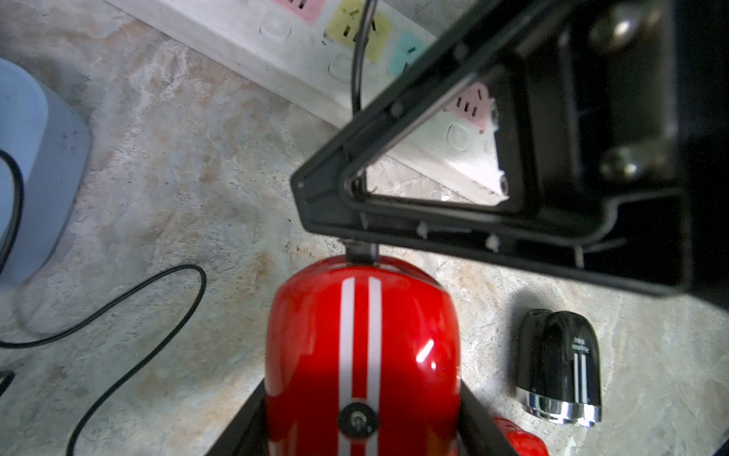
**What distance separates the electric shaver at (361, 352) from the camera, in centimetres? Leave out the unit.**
6.5

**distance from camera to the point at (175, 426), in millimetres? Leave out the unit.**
133

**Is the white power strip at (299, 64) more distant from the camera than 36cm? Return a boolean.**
false

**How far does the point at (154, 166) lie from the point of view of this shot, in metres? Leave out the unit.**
0.147

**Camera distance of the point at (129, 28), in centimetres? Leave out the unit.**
15.5

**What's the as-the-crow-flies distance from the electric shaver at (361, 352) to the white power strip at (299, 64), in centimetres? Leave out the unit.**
15.1

